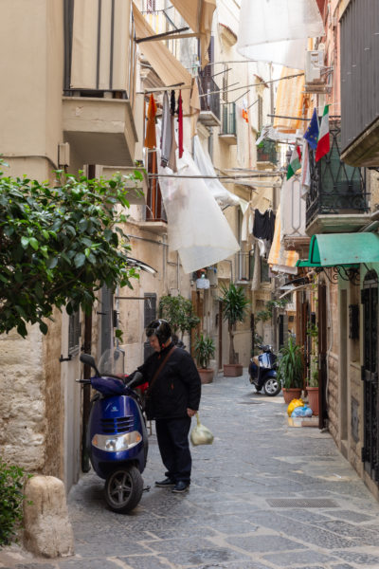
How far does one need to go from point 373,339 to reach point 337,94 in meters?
6.14

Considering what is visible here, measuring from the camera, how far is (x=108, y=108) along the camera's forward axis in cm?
742

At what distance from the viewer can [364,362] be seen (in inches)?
373

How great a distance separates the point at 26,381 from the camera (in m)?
6.46

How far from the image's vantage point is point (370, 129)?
18.5 ft

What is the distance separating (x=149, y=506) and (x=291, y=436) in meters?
5.80

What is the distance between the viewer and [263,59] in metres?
10.9

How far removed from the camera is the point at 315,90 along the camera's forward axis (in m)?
15.0

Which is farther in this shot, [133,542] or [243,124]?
[243,124]

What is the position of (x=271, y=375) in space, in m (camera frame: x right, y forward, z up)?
(2.21, 21.52, -2.44)

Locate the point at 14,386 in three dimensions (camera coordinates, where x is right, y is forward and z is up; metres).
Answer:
(-1.42, 6.45, -0.82)

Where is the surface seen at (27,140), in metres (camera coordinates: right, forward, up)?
(-1.33, 6.54, 1.18)

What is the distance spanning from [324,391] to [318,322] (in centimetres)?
152

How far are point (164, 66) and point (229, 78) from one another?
23107mm

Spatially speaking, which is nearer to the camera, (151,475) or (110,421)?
(110,421)

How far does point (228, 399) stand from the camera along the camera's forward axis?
794 inches

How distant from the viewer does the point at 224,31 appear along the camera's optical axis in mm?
32125

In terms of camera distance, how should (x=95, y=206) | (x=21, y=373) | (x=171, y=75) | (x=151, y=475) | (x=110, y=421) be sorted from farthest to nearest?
(x=171, y=75) > (x=151, y=475) > (x=110, y=421) > (x=21, y=373) > (x=95, y=206)

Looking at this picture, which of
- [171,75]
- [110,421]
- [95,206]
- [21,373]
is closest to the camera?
[95,206]

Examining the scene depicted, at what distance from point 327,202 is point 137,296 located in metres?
9.78

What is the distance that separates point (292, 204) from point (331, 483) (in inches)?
308

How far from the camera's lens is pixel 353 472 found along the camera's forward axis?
393 inches

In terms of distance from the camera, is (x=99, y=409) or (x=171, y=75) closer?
(x=99, y=409)
